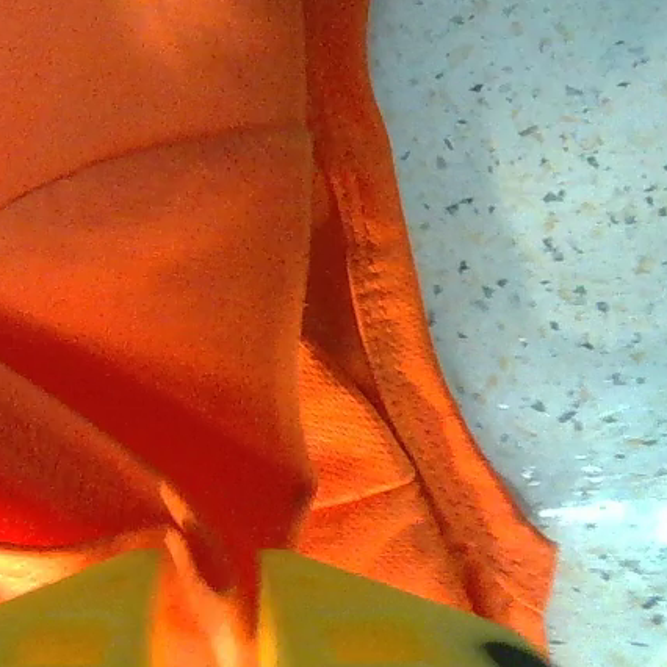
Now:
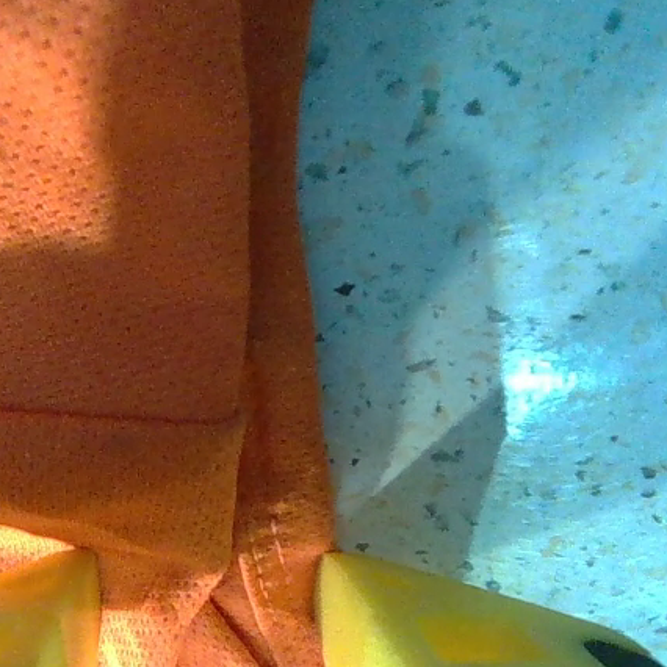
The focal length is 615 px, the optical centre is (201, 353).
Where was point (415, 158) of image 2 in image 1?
[512, 4]
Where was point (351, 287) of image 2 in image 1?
[481, 86]
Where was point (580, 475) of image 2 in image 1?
[649, 200]
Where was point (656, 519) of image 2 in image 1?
out of view
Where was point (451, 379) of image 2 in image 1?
[549, 138]
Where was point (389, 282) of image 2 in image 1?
[503, 79]
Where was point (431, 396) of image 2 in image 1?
[537, 152]
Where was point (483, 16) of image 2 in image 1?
out of view
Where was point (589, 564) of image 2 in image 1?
out of view
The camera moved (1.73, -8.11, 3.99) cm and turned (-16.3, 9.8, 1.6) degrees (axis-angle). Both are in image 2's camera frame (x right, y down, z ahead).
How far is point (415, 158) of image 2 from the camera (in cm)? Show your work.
In image 1: (512, 4)
Lens distortion: small
Corrected for the turn = (512, 4) rotated by (16.3, -9.8, -1.6) degrees = (431, -247)
Disparity in y = -247 − 158 = -405 px
Pixels from centre = -247 − 353 = -600 px
Depth = (focal length × move down − pixels from centre × move ahead) ÷ disparity = (615 × (-8.11) − (-600) × 3.99) ÷ (-405) = (-4987.65 − (-2394)) ÷ (-405) = -2593.65 ÷ (-405) = 6.4 cm
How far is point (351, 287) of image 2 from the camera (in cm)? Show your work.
In image 1: (481, 86)
Lens distortion: small
Corrected for the turn = (481, 86) rotated by (16.3, -9.8, -1.6) degrees = (390, -138)
Disparity in y = -138 − 287 = -425 px
Pixels from centre = -138 − 353 = -491 px
Depth = (focal length × move down − pixels from centre × move ahead) ÷ disparity = (615 × (-8.11) − (-491) × 3.99) ÷ (-425) = (-4987.65 − (-1959.09)) ÷ (-425) = -3028.56 ÷ (-425) = 7.1 cm
